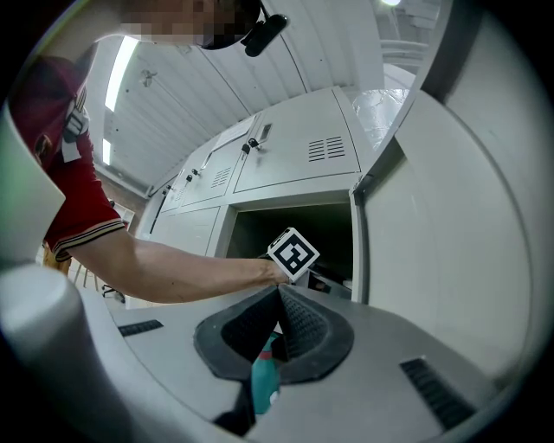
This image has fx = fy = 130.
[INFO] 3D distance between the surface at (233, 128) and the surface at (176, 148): 2.424 m
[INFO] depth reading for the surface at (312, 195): 0.205 m
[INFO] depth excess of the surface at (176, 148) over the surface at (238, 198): 1.653 m
